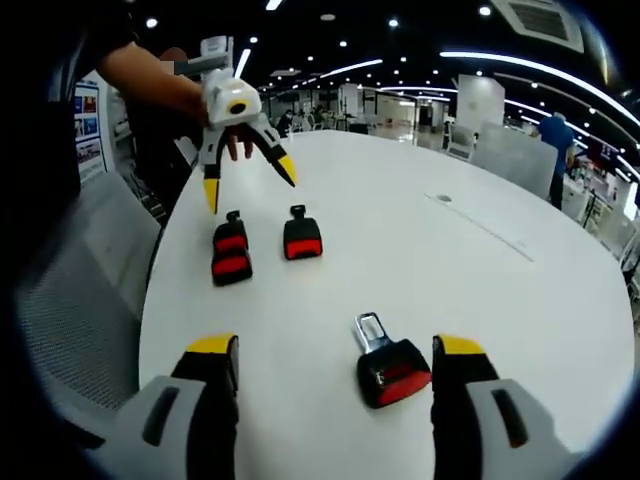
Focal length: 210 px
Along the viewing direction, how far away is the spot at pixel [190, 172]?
approximately 91.0 centimetres
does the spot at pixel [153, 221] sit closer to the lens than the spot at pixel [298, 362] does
no
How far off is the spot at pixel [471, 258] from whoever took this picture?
approximately 26.3 centimetres
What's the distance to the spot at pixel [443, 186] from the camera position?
approximately 50.3 centimetres
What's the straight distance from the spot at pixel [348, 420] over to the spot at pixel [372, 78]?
approximately 707.5 centimetres
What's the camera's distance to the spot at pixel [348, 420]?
approximately 11.8 centimetres
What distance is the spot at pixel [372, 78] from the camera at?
approximately 479.0 centimetres
